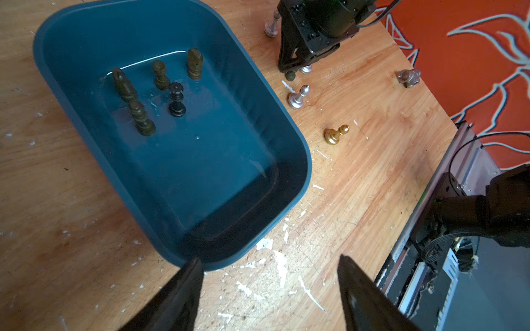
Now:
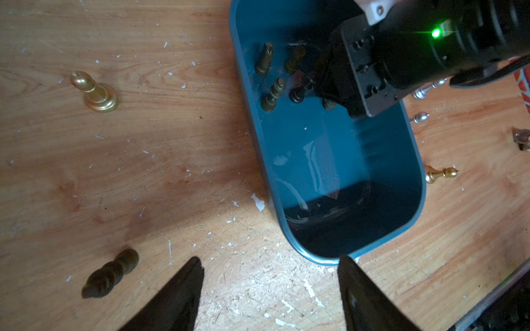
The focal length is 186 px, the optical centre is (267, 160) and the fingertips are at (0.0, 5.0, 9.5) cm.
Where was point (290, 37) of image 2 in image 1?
[149, 52]
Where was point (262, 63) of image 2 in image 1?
[122, 90]
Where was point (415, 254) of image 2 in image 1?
[339, 211]
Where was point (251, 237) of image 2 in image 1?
[165, 268]
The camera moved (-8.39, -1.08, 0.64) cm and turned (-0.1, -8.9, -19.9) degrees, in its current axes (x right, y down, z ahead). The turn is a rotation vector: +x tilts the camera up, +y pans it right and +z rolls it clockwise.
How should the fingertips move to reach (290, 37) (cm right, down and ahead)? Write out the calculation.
Same point in image 1: (149, 52)
Lens distortion: small
Without the rotation = (149, 52) rotated by (0.1, 8.9, 19.9) degrees = (225, 32)
Parallax in x = 225 − 290 = -65 px
Pixels from centre = 225 − 267 = -42 px
Depth = (focal length × move right − pixels from centre × move ahead) / parallax = (186 × (-8.39) − (-42) × 0.64) / (-65) = (-1560.54 − (-26.88)) / (-65) = -1533.66 / (-65) = 23.6 cm
Right of the camera ≈ 2.9 cm
Down from the camera ≈ -14.7 cm
From the fingertips = (right, down, depth) − fingertips = (2.9, -14.7, 23.6) − (0.0, 5.0, 9.5) = (2.9, -19.7, 14.1) cm
Between the fingers? no
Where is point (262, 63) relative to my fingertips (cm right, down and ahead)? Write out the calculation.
Same point in image 1: (122, 90)
Lens distortion: small
Without the rotation = (122, 90) rotated by (0.1, 8.9, 19.9) degrees = (192, 59)
Parallax in x = 192 − 262 = -70 px
Pixels from centre = 192 − 267 = -75 px
Depth = (focal length × move right − pixels from centre × move ahead) / parallax = (186 × (-8.39) − (-75) × 0.64) / (-70) = (-1560.54 − (-48)) / (-70) = -1512.54 / (-70) = 21.6 cm
Right of the camera ≈ -0.5 cm
Down from the camera ≈ -10.5 cm
From the fingertips = (right, down, depth) − fingertips = (-0.5, -10.5, 21.6) − (0.0, 5.0, 9.5) = (-0.5, -15.5, 12.1) cm
Between the fingers? no
